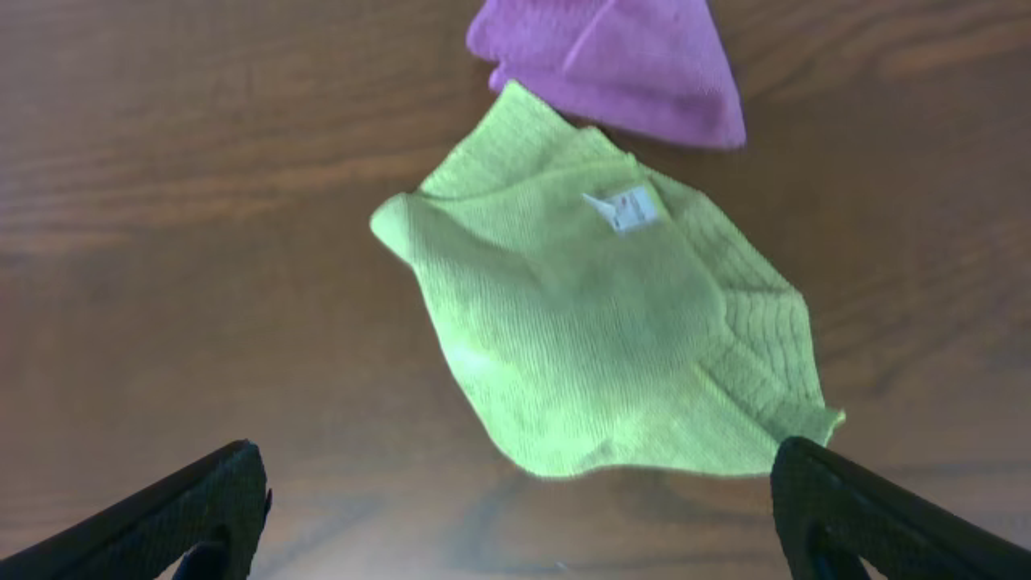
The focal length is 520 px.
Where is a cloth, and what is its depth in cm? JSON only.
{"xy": [624, 335], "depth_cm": 23.3}
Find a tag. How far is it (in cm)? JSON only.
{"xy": [629, 210], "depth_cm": 28.1}
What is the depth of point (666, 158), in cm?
30.8
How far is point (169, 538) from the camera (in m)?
0.070
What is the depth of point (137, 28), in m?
0.367
